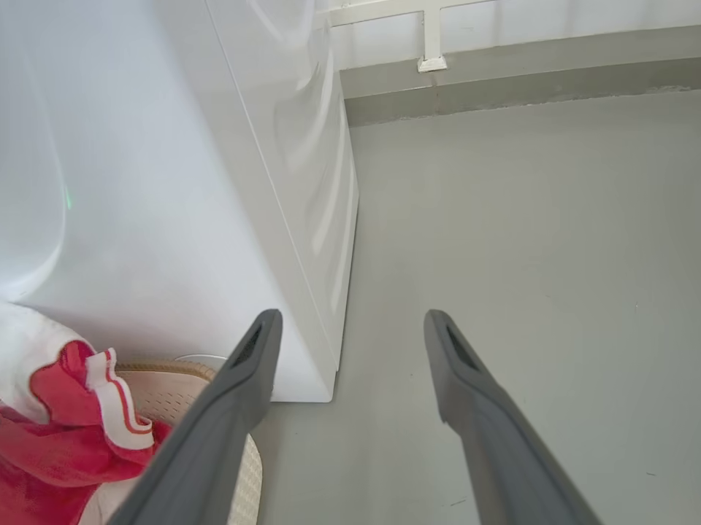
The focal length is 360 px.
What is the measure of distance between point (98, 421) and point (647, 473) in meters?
0.53

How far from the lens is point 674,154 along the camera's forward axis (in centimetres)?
72.5

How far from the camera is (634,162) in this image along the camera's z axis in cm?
72.0

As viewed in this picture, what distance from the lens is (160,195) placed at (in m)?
0.22

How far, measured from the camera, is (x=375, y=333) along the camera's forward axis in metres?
0.52

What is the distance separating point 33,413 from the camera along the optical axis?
0.29 m

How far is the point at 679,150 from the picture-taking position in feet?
2.39

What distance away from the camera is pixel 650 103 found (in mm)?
883

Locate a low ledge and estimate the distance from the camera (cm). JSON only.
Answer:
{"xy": [568, 65], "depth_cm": 91.1}

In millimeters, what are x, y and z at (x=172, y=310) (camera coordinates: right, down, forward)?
(-156, 42, 304)

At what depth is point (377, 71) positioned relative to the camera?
108.4cm

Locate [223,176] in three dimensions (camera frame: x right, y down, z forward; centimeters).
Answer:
(-7.5, -5.0, 21.0)

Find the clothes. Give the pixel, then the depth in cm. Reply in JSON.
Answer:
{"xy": [42, 445], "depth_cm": 27.5}

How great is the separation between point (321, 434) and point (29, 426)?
28.9 centimetres

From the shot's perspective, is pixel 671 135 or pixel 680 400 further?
pixel 671 135

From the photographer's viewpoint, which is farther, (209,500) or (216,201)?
(216,201)

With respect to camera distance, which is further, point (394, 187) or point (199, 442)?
point (394, 187)

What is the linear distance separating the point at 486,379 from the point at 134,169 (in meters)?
0.22

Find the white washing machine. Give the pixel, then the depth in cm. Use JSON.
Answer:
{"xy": [166, 182], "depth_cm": 21.3}

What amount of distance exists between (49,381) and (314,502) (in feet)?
0.93
